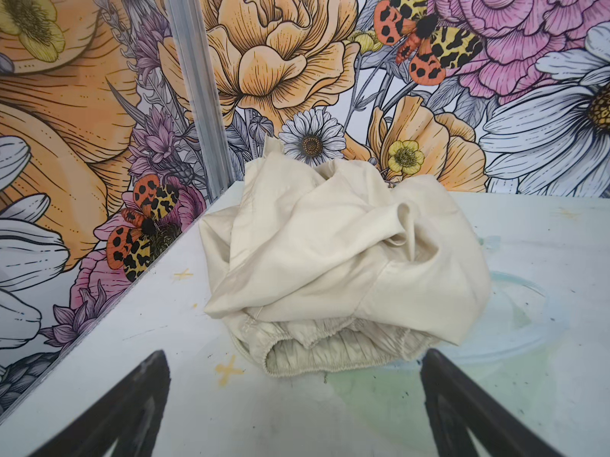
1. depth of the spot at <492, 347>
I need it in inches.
Around 8.7 inches.
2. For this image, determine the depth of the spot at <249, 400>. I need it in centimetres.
About 19.4 centimetres from the camera.
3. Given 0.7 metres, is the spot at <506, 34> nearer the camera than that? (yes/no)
Yes.
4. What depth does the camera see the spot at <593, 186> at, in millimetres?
Close to 414 millimetres.
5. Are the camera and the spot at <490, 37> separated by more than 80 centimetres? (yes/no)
No.
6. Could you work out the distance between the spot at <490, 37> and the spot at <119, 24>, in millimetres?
About 485 millimetres apart.
